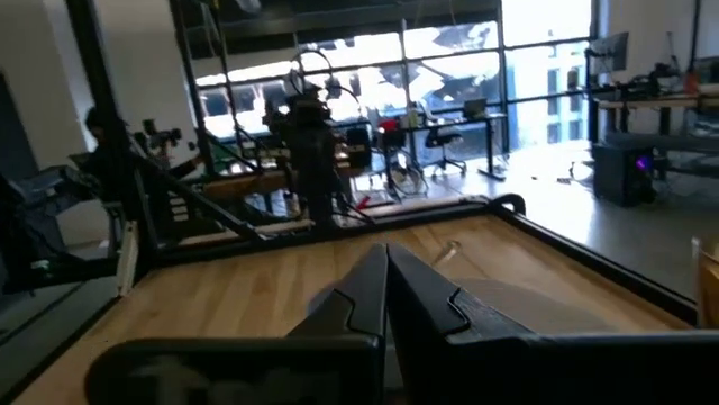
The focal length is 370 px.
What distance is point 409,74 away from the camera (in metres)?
4.67

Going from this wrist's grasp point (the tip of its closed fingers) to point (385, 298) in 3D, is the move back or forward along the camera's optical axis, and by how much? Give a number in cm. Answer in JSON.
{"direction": "back", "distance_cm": 3.6}

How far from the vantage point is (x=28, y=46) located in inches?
129.95

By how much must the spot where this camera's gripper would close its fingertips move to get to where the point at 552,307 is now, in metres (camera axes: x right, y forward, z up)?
(0.220, 0.321, -0.110)

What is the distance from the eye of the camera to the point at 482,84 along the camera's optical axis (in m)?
4.76

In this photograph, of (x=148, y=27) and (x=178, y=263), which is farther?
(x=148, y=27)

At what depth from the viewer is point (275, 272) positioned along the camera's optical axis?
64.0 centimetres

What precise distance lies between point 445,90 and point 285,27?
215.0 centimetres

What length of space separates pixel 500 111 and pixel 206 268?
4.83 m

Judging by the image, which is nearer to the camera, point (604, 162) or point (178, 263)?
point (178, 263)

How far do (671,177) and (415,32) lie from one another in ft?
10.20

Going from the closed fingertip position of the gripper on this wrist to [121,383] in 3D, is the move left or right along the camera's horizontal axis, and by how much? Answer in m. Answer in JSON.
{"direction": "left", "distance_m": 0.033}

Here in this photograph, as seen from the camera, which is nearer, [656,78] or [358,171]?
[358,171]

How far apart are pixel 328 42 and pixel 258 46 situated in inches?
33.67

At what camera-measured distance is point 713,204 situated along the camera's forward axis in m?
2.74

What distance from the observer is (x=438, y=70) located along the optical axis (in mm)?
4681

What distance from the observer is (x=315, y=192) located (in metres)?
0.74

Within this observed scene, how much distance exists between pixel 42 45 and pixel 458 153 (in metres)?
4.61

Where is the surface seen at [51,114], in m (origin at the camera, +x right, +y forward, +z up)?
(-2.897, 3.414, 0.804)

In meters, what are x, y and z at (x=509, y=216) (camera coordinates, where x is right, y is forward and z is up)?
(0.302, 0.725, -0.034)

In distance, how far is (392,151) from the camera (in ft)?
14.84

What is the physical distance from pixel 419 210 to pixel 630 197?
307.0 cm

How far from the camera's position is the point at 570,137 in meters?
4.88

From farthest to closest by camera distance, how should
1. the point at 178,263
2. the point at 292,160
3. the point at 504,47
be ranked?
1. the point at 504,47
2. the point at 178,263
3. the point at 292,160

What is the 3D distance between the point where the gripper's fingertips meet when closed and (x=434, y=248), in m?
0.56

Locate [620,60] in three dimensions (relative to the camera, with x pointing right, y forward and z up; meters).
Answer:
(2.584, 3.552, 1.367)

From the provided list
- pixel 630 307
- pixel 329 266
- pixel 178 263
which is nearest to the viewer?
pixel 630 307
